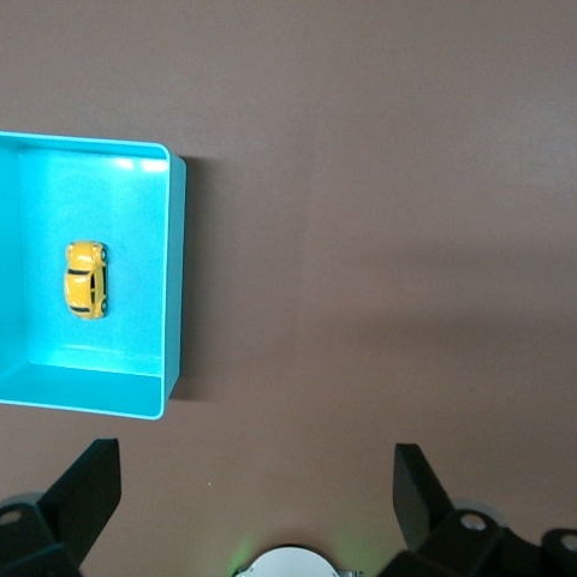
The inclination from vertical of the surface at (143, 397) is 3°.
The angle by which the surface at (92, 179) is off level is 1°.
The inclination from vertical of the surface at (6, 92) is 90°.
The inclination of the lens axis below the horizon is 77°.
